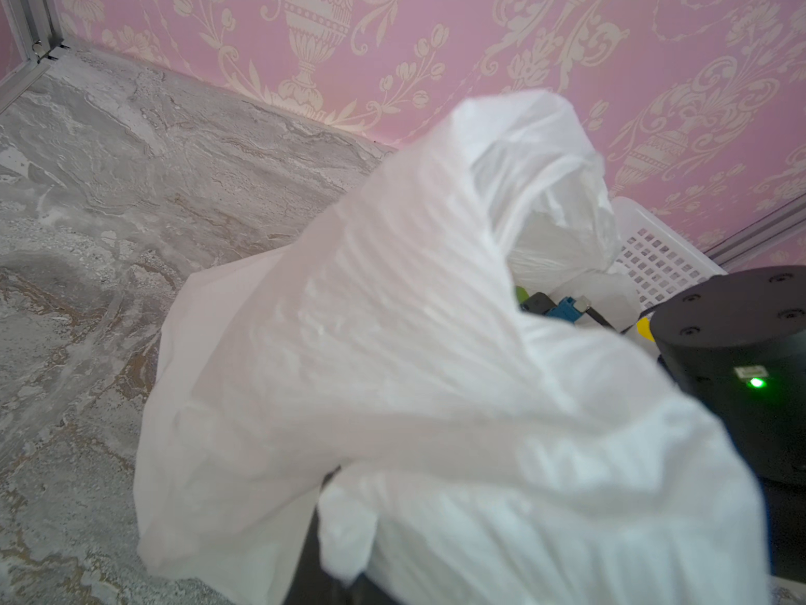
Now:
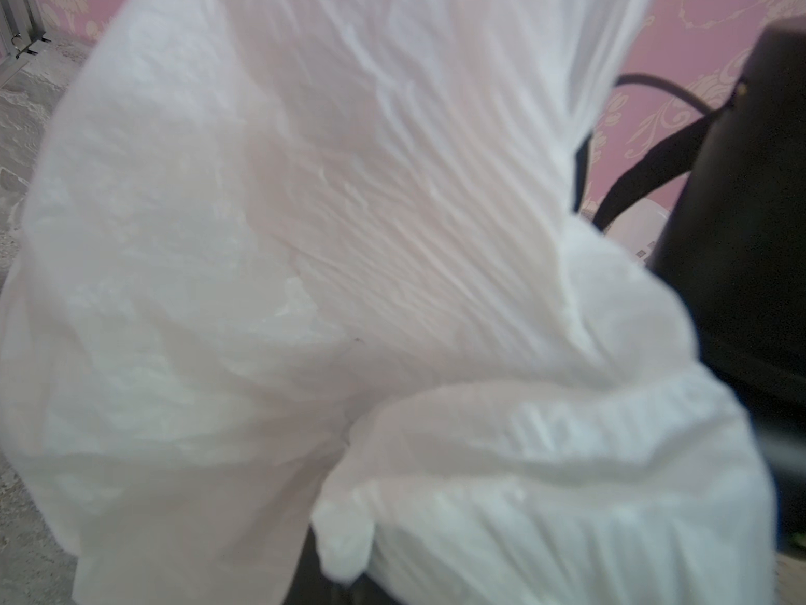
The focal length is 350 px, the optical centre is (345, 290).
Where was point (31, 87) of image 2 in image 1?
[53, 89]
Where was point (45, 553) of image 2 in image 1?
[79, 499]
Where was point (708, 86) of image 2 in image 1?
[682, 94]
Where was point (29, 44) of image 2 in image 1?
[49, 51]
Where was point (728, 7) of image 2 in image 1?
[696, 22]
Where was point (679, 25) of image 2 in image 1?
[652, 38]
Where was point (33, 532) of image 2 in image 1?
[68, 480]
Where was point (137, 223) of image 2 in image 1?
moved
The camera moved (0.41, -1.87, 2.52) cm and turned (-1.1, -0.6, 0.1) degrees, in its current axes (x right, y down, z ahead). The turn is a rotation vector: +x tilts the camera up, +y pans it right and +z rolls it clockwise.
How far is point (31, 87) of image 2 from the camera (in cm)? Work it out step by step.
Match in image 1: (53, 89)
Lens distortion: small, but non-square pixels can throw off triangulation
Estimated depth: about 34.1 cm
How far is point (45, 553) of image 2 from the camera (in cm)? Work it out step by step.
Match in image 1: (79, 499)
Lens distortion: small, but non-square pixels can throw off triangulation
Estimated depth: about 18.4 cm
